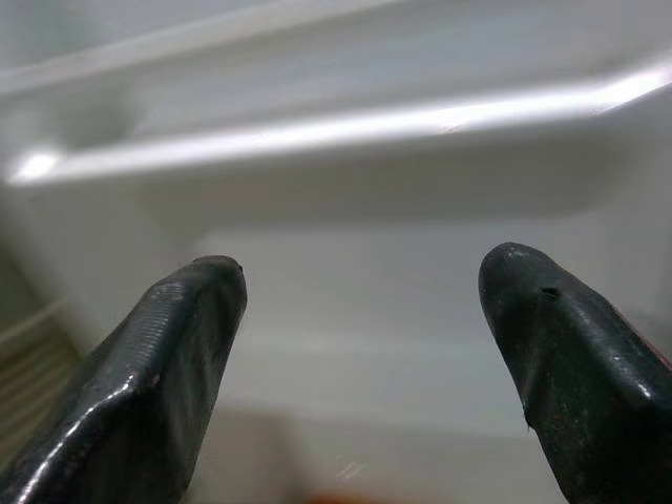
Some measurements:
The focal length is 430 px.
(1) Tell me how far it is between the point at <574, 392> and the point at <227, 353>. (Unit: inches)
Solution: 3 inches
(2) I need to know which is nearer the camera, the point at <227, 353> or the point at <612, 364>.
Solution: The point at <612, 364>
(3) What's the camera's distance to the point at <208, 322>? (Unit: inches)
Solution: 3 inches
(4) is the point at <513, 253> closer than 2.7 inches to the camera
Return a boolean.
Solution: False
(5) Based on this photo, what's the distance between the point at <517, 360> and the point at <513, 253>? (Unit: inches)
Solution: 1 inch
